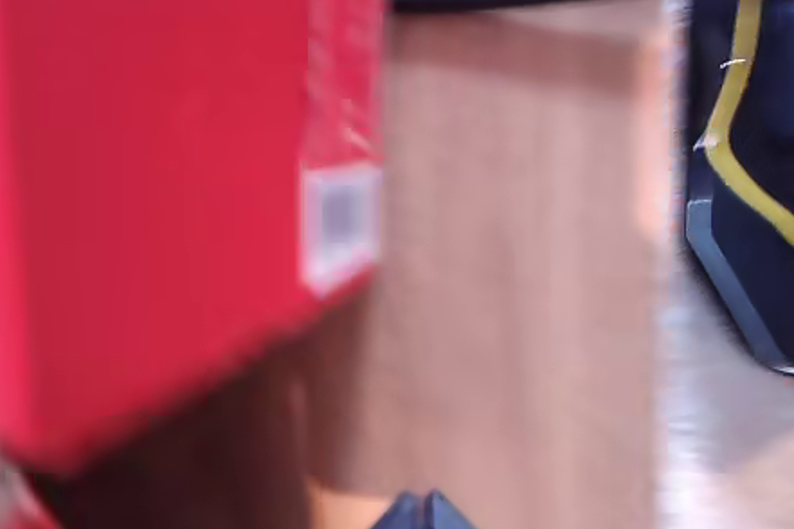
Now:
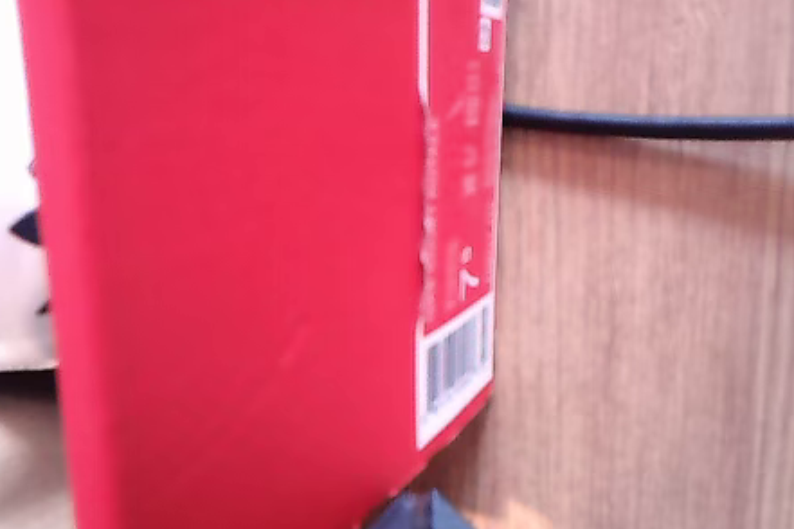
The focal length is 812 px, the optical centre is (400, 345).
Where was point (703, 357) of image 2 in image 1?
[478, 225]
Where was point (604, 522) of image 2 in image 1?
[405, 389]
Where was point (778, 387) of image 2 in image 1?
[540, 246]
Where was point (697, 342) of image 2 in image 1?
[472, 212]
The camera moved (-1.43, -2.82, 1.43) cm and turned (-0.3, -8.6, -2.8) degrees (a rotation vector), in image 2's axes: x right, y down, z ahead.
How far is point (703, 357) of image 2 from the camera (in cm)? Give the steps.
In image 1: (478, 225)
Lens distortion: small
Without the rotation = (478, 225) rotated by (0.3, 8.6, 2.8) degrees = (610, 224)
Parallax in y = 224 - 357 = -133 px
Pixels from centre = 224 - 345 = -121 px
Depth = (focal length · move down - pixels from centre · move ahead) / parallax = (812 · (-2.82) - (-121) · 1.43) / (-133) = (-2289.84 - (-173.03)) / (-133) = -2116.81 / (-133) = 15.9 cm
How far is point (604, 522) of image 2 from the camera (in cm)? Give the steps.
In image 1: (405, 389)
Lens distortion: small
Without the rotation = (405, 389) rotated by (0.3, 8.6, 2.8) degrees = (526, 388)
Parallax in y = 388 - 522 = -134 px
Pixels from centre = 388 - 345 = 43 px
Depth = (focal length · move down - pixels from centre · move ahead) / parallax = (812 · (-2.82) - 43 · 1.43) / (-134) = (-2289.84 - 61.49) / (-134) = -2351.33 / (-134) = 17.5 cm
